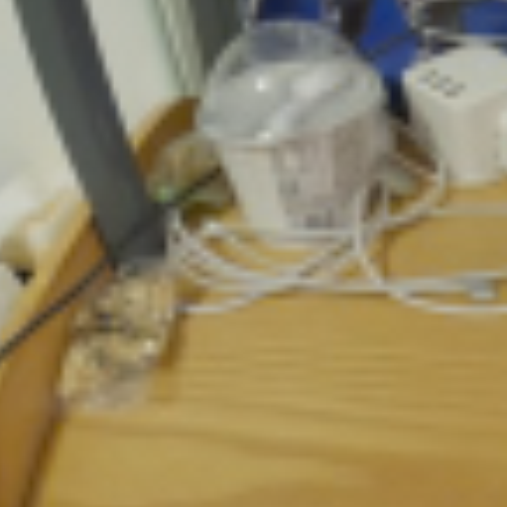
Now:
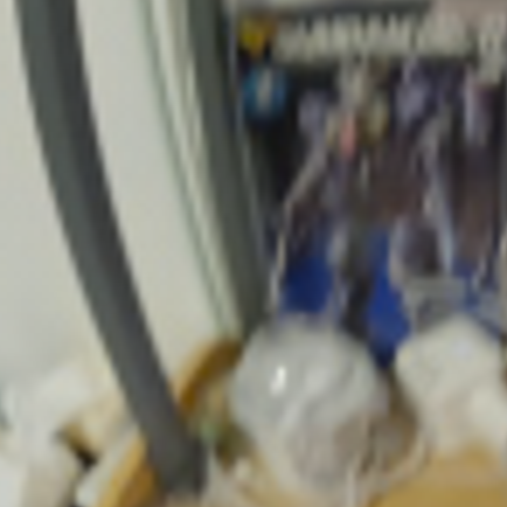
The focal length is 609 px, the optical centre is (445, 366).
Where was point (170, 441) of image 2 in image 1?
[122, 200]
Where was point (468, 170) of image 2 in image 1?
out of view
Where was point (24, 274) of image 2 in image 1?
out of view
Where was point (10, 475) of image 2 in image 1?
out of view
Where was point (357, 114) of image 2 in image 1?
out of view
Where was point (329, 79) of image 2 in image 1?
out of view
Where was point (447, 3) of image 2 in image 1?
out of view
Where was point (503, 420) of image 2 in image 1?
out of view
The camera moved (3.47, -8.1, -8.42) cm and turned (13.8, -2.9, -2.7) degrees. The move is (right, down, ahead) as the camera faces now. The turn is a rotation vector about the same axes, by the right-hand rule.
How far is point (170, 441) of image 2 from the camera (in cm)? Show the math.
Match in image 1: (122, 200)
Lens distortion: too large to triangulate
Depth ≈ 38.0 cm
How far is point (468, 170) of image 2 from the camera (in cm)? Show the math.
Match in image 1: out of view, so can't triangulate
Depth ≈ 38.9 cm
